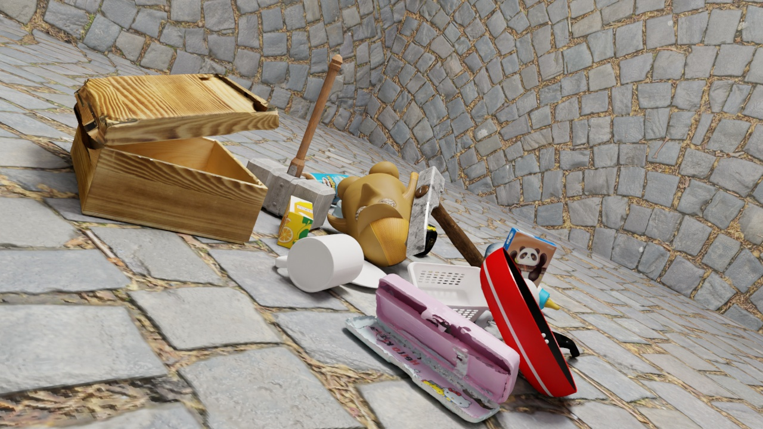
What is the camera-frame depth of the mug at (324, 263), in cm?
77.4
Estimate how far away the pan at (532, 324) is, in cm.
79.8
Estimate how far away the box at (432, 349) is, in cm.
63.5
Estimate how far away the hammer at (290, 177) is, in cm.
102.6
